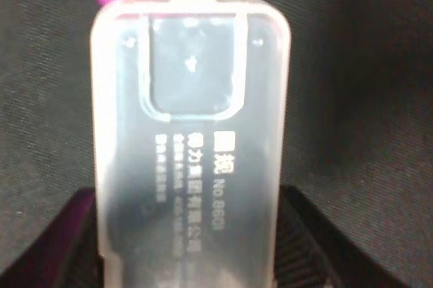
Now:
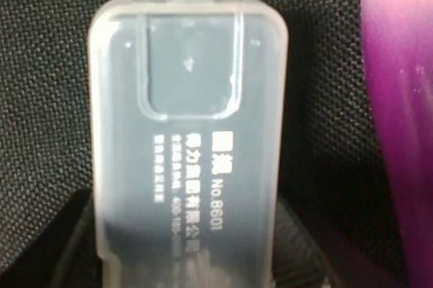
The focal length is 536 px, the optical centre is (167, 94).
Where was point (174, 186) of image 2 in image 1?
moved
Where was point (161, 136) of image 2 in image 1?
moved
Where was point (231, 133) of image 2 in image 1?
moved
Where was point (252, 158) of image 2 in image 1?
moved
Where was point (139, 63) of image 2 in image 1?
moved
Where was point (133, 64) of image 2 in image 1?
moved
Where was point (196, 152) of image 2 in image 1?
moved
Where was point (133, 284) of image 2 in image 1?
moved
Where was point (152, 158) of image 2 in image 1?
moved
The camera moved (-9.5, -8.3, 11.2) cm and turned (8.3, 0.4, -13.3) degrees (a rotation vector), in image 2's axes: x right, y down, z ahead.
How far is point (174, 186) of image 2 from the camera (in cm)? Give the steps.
In image 1: it moved, so can't triangulate
Estimated depth ≈ 9.6 cm
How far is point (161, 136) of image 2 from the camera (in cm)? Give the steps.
In image 1: it moved, so can't triangulate
Estimated depth ≈ 9.3 cm
